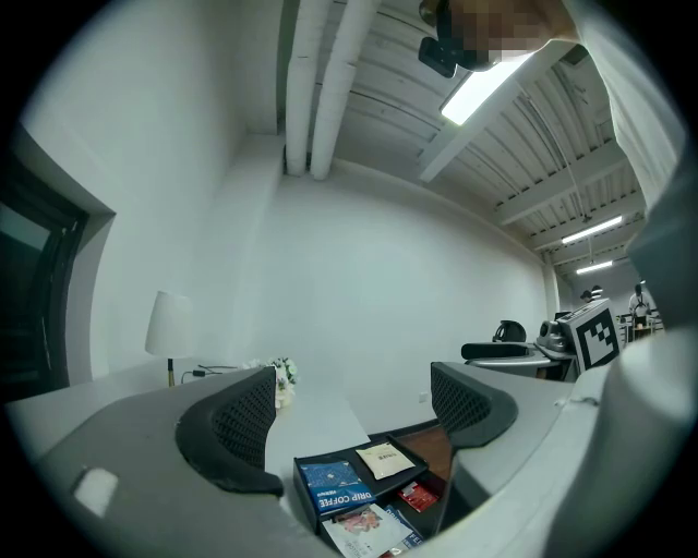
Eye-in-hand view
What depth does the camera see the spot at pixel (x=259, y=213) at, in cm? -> 99.1 cm
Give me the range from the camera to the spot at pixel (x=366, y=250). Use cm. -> 136.5 cm
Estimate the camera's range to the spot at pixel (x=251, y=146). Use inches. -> 41.1 in
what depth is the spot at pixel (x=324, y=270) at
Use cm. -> 124.9 cm
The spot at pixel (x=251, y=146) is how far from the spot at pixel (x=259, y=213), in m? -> 0.719 m
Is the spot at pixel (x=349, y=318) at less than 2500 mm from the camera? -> yep
